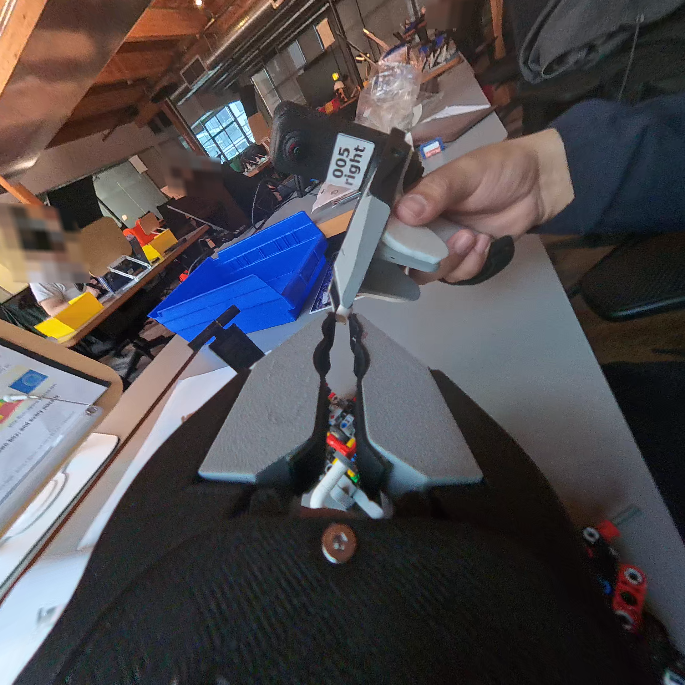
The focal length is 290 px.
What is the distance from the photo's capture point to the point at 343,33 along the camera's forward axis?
3.19 metres

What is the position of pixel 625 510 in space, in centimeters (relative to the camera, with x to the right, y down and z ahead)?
(14.3, 8.5, 14.6)

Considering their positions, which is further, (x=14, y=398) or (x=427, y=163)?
(x=427, y=163)

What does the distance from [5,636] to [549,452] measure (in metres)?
0.46

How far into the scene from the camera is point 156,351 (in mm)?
2619

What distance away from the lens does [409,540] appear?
1.98 inches

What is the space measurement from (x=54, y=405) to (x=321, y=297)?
0.40 meters

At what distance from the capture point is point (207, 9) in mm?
4965

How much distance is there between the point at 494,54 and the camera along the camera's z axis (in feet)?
8.51

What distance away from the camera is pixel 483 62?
271.3cm

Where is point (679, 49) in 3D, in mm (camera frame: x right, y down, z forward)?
(640, -557, 546)

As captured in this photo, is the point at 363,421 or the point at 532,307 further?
the point at 532,307

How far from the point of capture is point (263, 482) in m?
0.06

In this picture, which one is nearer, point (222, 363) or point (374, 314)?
point (374, 314)

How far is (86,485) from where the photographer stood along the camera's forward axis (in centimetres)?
41.3

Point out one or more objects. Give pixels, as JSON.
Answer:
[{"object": "blue bin", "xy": [252, 274]}]

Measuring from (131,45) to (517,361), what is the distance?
766.8 cm

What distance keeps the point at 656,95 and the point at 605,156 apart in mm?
621
